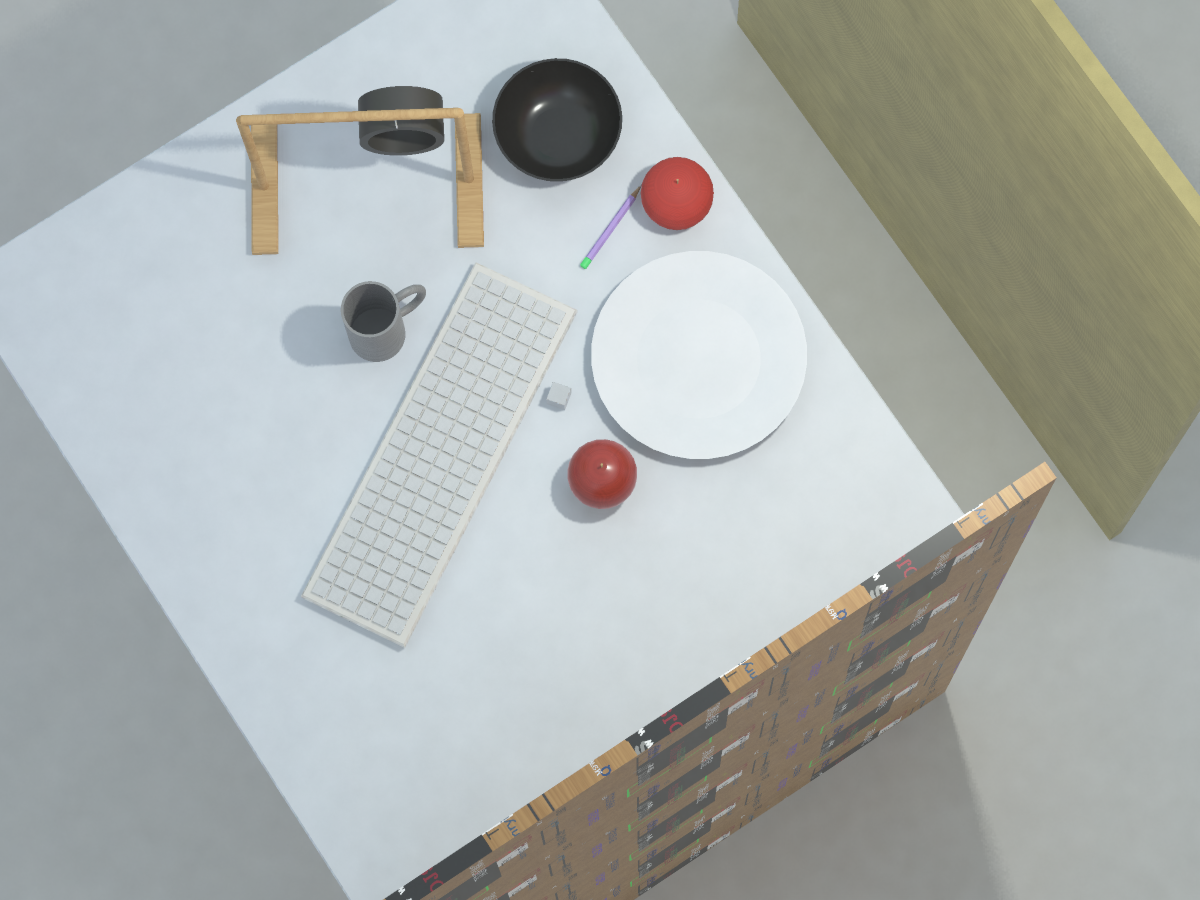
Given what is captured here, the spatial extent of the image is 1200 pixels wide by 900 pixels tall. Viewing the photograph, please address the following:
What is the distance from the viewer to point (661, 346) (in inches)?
148.85

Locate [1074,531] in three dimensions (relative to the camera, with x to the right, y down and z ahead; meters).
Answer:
(0.656, 0.113, 4.586)

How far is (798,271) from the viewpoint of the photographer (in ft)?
15.359

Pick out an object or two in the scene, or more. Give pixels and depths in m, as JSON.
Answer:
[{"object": "bowl", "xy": [557, 119], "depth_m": 3.848}]

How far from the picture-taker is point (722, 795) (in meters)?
4.009

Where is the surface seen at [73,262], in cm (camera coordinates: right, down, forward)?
(-60.6, -21.6, 381.8)

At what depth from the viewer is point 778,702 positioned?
11.640 feet

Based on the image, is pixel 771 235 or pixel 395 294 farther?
pixel 771 235

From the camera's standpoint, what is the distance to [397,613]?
369.7 centimetres

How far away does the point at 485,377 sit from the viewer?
3761 mm

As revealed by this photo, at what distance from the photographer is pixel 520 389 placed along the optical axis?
3.757m

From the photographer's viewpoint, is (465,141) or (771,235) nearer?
(465,141)

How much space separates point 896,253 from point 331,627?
1.301 m

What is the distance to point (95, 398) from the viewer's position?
3779 mm

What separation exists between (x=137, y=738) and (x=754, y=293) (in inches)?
48.91

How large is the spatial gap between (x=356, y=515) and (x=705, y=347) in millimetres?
441

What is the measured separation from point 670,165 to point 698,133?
3.218 ft

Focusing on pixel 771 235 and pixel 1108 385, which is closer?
pixel 1108 385
